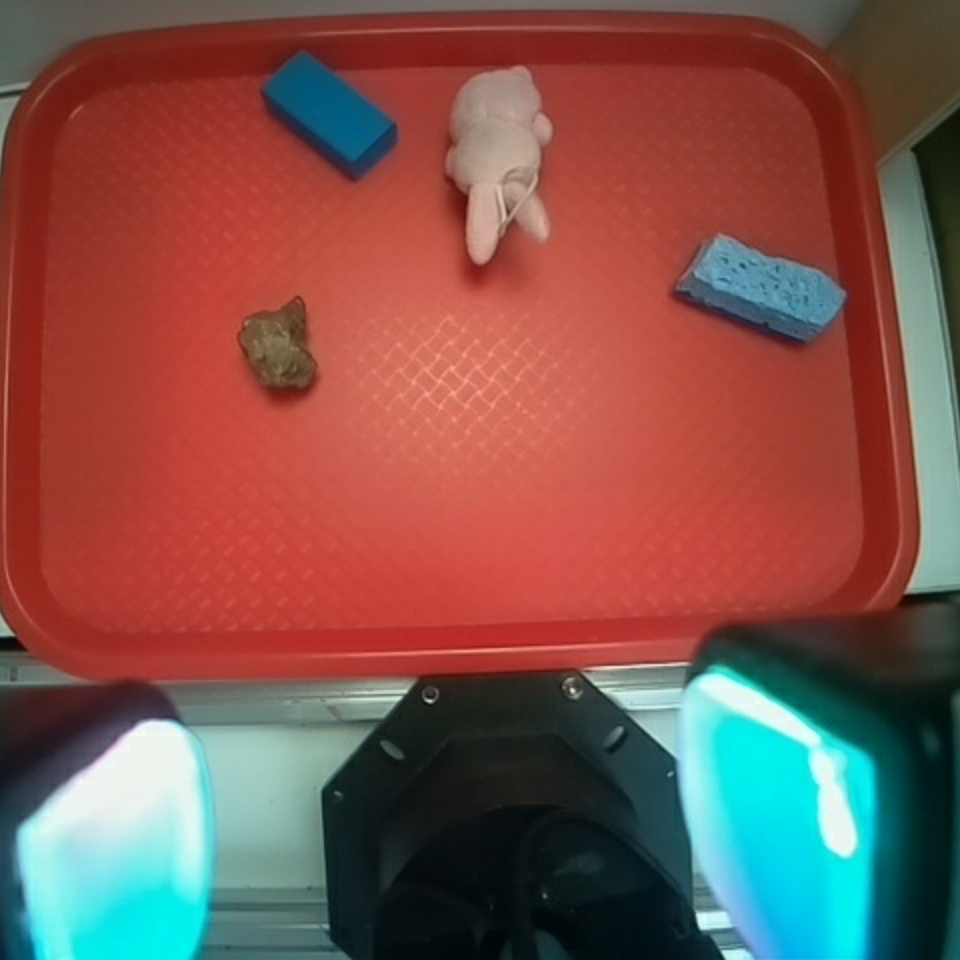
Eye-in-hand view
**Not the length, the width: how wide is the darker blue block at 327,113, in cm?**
roughly 3.4 cm

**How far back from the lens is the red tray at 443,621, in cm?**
About 29.9 cm from the camera.

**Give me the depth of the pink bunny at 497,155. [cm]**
28.6 cm.

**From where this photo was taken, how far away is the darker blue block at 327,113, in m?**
It's roughly 0.305 m from the lens.

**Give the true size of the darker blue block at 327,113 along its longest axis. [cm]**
It measures roughly 6.6 cm.

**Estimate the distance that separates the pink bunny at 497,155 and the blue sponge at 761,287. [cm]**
Just about 13.3 cm.

